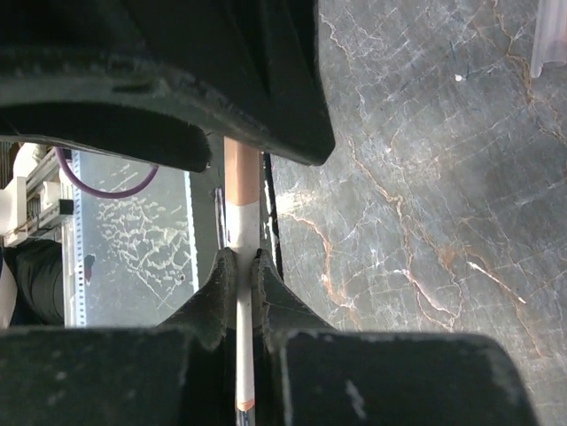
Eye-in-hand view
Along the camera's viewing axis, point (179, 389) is 3.2cm out.
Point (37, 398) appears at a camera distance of 2.9cm.
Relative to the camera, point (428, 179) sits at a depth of 24.7cm.
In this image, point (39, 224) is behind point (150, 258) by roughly 27.9cm.
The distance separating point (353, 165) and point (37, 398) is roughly 26.9cm.
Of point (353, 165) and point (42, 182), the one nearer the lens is point (353, 165).
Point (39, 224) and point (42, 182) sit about 9.2cm from each other.
